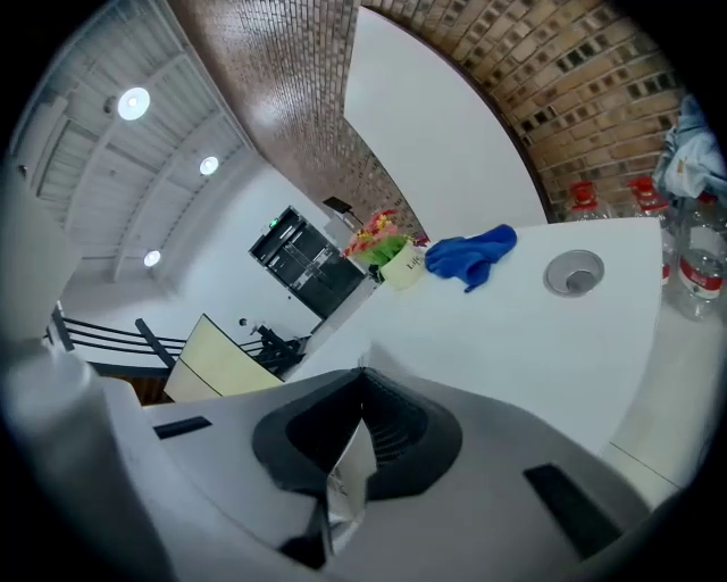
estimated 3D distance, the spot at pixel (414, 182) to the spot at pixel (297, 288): 486 centimeters.
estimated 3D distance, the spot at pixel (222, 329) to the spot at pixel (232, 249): 260 centimeters.
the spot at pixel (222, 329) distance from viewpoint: 455 centimeters.
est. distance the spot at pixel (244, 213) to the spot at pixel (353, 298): 434 centimeters.
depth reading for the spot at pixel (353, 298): 466 centimeters.
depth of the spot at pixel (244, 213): 449 centimeters.
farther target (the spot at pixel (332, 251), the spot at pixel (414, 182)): The spot at pixel (332, 251).
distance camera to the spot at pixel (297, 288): 516 centimeters.
